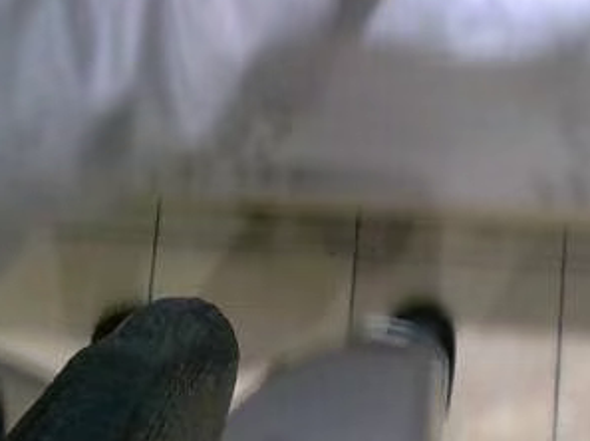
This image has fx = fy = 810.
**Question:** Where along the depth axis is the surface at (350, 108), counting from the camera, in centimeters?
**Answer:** The depth is 34.3 centimeters.

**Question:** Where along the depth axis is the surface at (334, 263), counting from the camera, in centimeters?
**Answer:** The depth is 68.4 centimeters.

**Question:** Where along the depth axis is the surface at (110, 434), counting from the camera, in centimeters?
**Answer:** The depth is 6.8 centimeters.

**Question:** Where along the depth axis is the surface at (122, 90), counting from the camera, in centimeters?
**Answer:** The depth is 27.9 centimeters.

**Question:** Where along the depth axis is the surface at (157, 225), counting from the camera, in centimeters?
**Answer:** The depth is 71.7 centimeters.

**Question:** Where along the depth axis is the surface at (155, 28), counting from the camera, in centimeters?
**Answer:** The depth is 26.5 centimeters.

